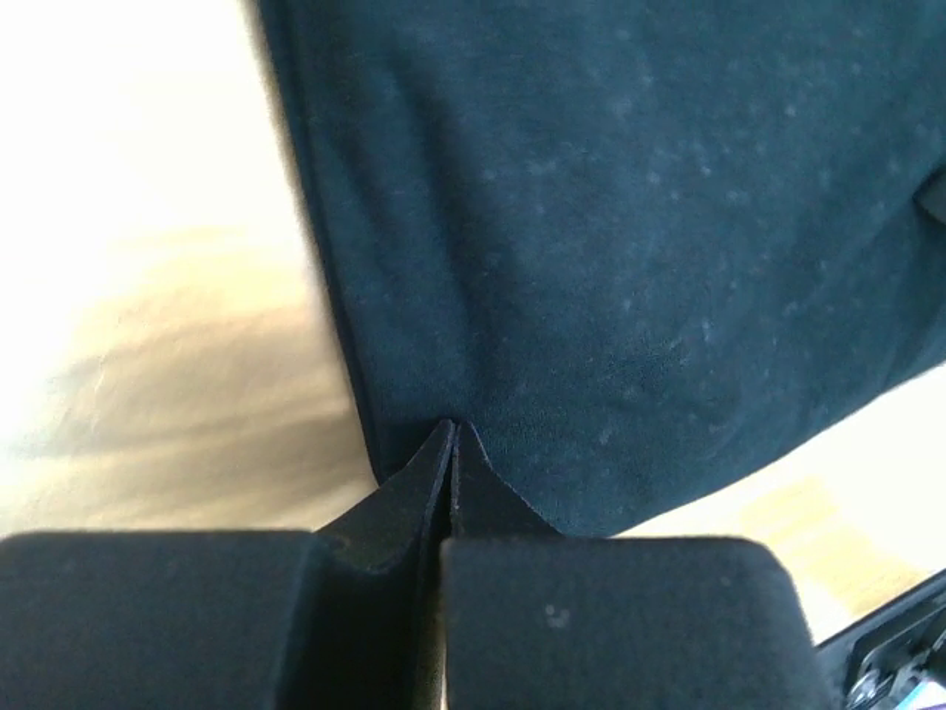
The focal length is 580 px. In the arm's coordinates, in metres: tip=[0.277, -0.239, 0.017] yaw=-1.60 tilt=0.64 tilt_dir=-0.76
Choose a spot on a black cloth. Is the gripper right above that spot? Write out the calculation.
Black cloth: at (625, 237)
Going straight down, the gripper lands at: (447, 430)
Error right in the image ≈ 0.052 m
Error up in the image ≈ 0.046 m
Image right, in the arm's axes = (cos(yaw), sin(yaw)) = (cos(-1.60), sin(-1.60)) = (-0.029, -1.000)
Image up, in the arm's axes = (-sin(yaw), cos(yaw)) = (1.000, -0.029)
Move = error right × image right + error up × image up = 0.052 × (-0.029, -1.000) + 0.046 × (1.000, -0.029) = (0.044, -0.053) m
Goal = tip + move = (0.277, -0.239) + (0.044, -0.053) = (0.321, -0.292) m
Distance to move = √(0.044² + (-0.053)²) = 0.069 m
Lined up (within 0.02 m)? 0.069 ≥ 0.02, so no
